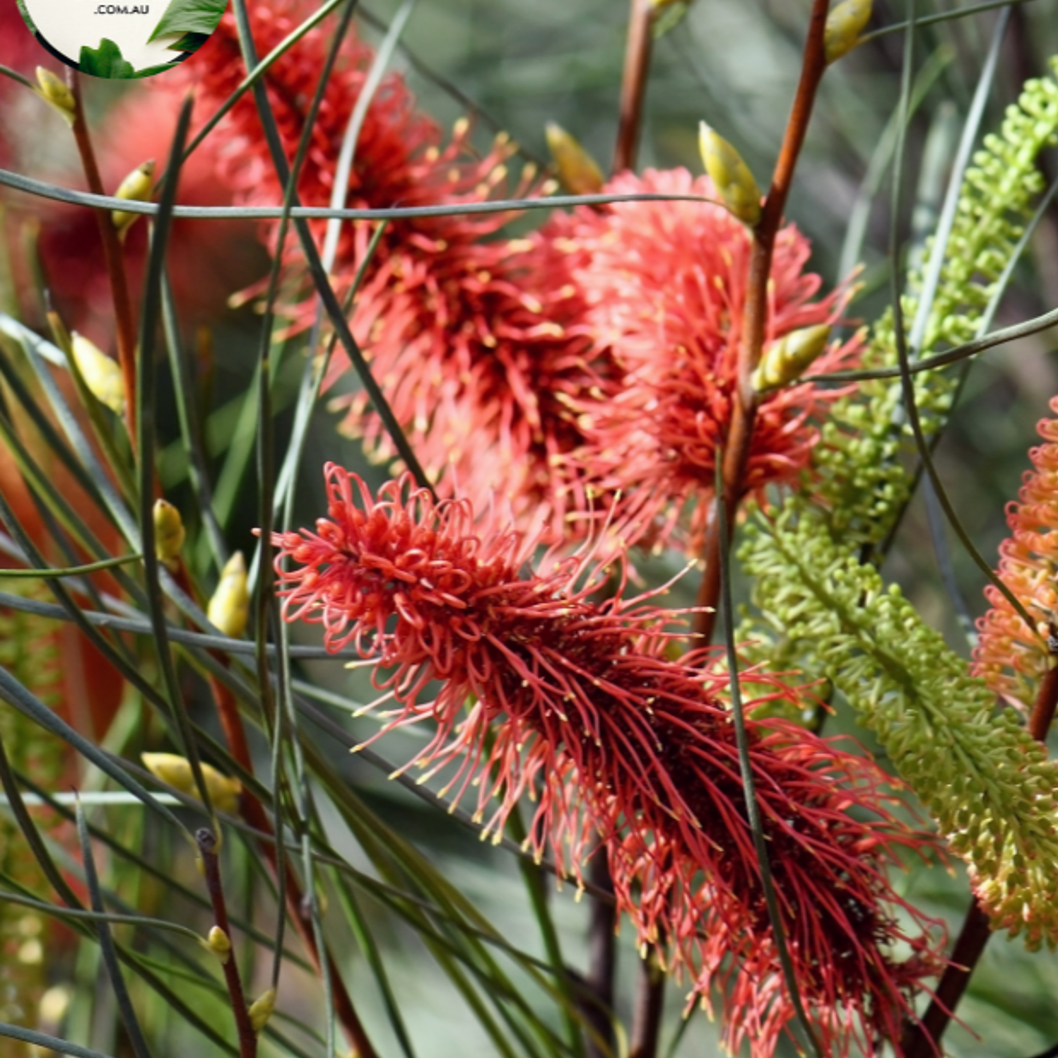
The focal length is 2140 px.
Measure longest side of the red flower spike @ <629, 764>. [centimetres] No need to be exact. Answer in a sentence.
The longest side of the red flower spike @ <629, 764> is approximately 10 cm.
From the camera's point of view, is the thin green needle-like leaf @ <152, 443> or the brown woody stem @ <740, 443> farther away? Answer in a sentence.
Between the brown woody stem @ <740, 443> and the thin green needle-like leaf @ <152, 443>, the object deeper in the scene is the brown woody stem.
Would the red flower spike @ <629, 764> go between two walls 6 cm apart? Return a boolean.
True
